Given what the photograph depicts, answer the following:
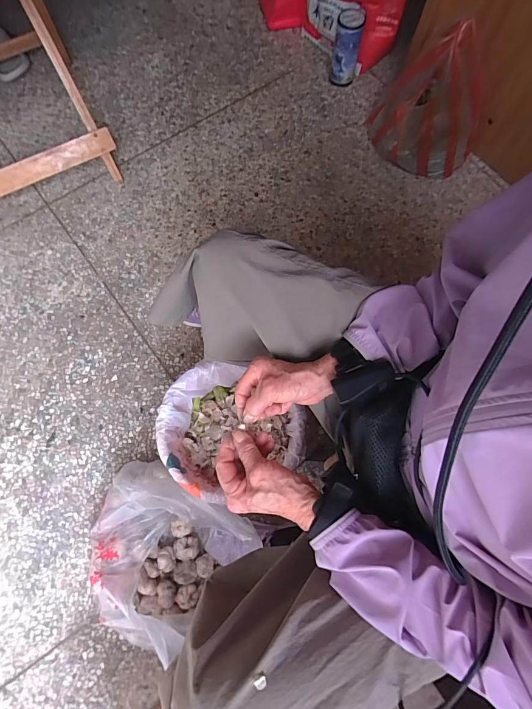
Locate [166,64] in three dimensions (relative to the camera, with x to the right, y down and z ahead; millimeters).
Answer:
(-313, -916, 1180)

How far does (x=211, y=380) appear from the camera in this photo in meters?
0.693

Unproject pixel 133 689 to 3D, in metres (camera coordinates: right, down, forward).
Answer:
(-0.255, 0.644, 0.710)

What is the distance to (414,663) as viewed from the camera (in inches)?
14.04

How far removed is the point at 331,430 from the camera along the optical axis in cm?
55.8

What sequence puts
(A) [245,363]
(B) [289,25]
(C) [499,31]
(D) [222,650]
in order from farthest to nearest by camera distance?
1. (B) [289,25]
2. (C) [499,31]
3. (A) [245,363]
4. (D) [222,650]

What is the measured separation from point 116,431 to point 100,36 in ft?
4.303

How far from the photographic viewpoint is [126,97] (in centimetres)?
114.3

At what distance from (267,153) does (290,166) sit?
80mm

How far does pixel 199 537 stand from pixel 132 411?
1.036 ft

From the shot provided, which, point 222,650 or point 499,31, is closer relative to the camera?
point 222,650

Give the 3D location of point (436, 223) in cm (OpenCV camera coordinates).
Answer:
(46.2, -35.4, 101.3)

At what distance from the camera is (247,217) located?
101.8 cm

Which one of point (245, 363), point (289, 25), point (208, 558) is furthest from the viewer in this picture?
point (289, 25)

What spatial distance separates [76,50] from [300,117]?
762 mm

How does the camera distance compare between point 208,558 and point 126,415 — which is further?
point 126,415

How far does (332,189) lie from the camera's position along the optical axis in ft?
3.419

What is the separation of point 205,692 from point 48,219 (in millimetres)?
1095

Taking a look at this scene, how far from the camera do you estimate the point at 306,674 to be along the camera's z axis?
0.336m

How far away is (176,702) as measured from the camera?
348mm

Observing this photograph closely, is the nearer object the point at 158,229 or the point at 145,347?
the point at 145,347

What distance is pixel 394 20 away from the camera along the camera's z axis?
3.501ft

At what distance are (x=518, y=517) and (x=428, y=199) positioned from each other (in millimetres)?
986
